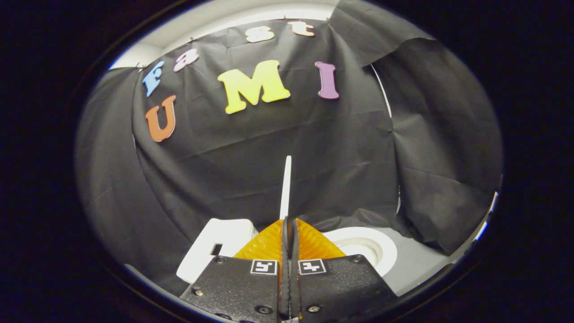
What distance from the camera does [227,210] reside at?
966mm

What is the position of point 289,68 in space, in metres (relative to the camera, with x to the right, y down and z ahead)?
(-0.010, -0.686, 0.717)

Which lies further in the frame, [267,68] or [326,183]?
[326,183]

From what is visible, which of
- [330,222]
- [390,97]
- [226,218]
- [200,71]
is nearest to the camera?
[200,71]

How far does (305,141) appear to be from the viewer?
2.929 ft

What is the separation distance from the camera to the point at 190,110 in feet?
2.28

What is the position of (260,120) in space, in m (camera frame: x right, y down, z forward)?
(-0.179, -0.288, 0.807)

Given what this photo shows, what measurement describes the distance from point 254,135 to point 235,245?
68.4 cm

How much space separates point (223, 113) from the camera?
0.75 meters

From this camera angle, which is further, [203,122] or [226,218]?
[226,218]

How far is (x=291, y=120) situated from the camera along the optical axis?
837mm

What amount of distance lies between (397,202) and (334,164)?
807 millimetres

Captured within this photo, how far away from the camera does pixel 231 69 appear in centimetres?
65.6

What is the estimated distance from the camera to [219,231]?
15.48 inches

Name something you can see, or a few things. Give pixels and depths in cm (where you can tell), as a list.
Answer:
- thin white toilet lid [285, 188]
- round white bowl [381, 251]: 35.1 cm
- blocky white tank [215, 246]: 31.6 cm

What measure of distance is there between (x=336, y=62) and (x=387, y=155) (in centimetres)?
88.6

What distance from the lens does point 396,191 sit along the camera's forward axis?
3.301 ft

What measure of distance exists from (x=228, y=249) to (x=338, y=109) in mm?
1007
